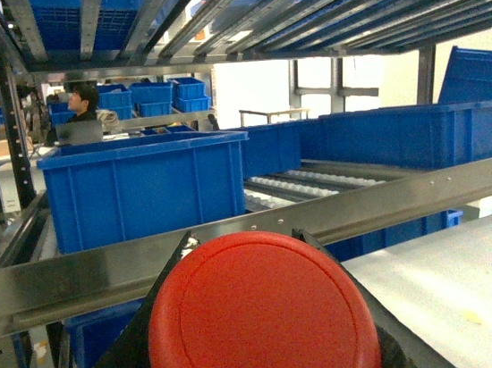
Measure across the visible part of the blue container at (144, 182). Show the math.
Real size ≈ 32.1 cm
Opposite edges: (49, 203), (241, 162)
Size in pixels = √((241 − 49)² + (203 − 162)²) = 196 px
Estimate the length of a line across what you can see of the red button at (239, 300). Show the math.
Real size ≈ 3.6 cm
Opposite edges: (156, 300), (363, 300)
Size in pixels = 363 − 156 = 207 px
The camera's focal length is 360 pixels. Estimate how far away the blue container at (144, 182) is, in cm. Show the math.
Depth = focal length × real size ÷ size in pixels = 360 × 32.1 ÷ 196 = 59.0 cm
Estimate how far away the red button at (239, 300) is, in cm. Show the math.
Depth = focal length × real size ÷ size in pixels = 360 × 3.6 ÷ 207 = 6.3 cm
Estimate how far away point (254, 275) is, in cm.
6.4
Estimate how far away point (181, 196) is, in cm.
61.3
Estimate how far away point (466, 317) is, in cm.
62.0
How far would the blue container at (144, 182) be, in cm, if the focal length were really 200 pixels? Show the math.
Depth = focal length × real size ÷ size in pixels = 200 × 32.1 ÷ 196 = 32.8 cm
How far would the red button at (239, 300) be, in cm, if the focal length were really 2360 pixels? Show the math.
Depth = focal length × real size ÷ size in pixels = 2360 × 3.6 ÷ 207 = 41.0 cm
